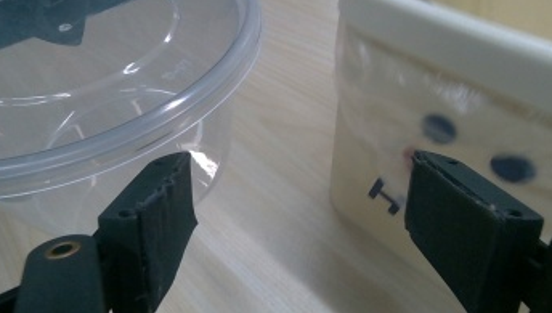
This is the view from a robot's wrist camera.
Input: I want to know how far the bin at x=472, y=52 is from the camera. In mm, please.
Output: The depth is 107 mm.
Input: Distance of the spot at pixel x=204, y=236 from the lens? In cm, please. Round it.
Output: Depth: 23 cm.
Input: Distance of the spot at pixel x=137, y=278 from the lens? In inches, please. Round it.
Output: Estimated at 3 in.
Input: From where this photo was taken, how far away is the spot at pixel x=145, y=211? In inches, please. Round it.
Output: About 3 in from the camera.
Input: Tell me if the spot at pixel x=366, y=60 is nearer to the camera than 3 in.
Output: No
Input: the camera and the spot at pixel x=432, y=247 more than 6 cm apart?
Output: Yes
